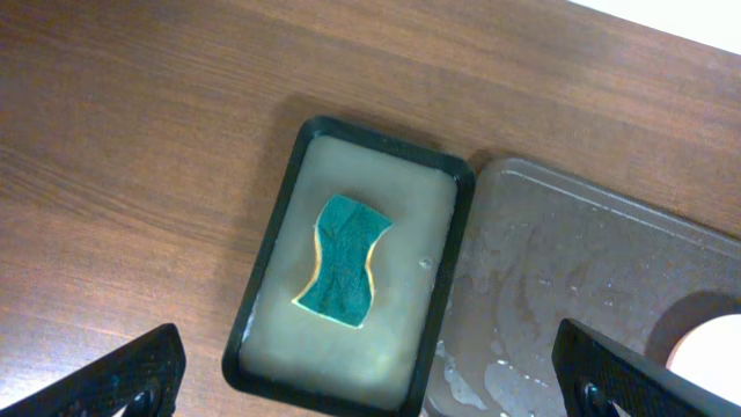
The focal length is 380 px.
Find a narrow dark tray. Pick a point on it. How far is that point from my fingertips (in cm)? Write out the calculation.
Where the fingertips would meet: at (367, 342), depth ≈ 9.5 cm
Narrow dark tray: at (248, 382), depth ≈ 35.2 cm
Ahead = object depth - fingertip depth = 35.2 - 9.5 = 25.7 cm
Right of the fingertips ≈ -11.5 cm
Down from the fingertips ≈ 13.0 cm
Distance = √(ahead² + right² + down²) = √(25.7² + (-11.5)² + 13.0²) = 31.0 cm
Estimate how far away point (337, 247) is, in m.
0.362
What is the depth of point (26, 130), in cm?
38.1
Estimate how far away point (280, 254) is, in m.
0.385
